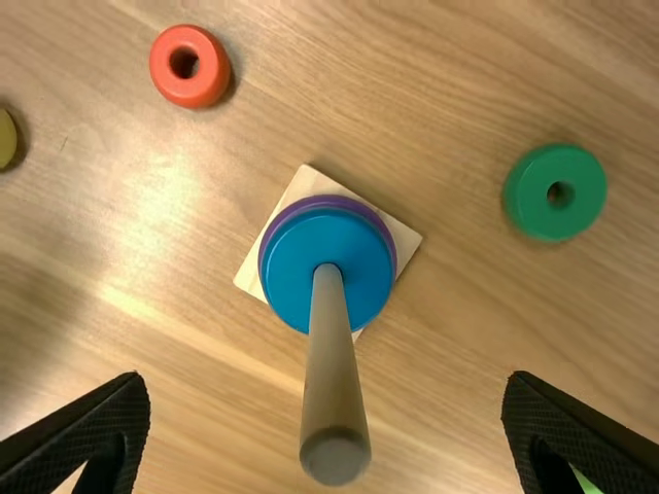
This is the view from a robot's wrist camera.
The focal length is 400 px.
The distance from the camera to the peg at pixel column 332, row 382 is 9.2 centimeters.
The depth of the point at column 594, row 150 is 24.7 centimeters.
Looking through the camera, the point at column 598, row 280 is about 26.3 centimeters away.
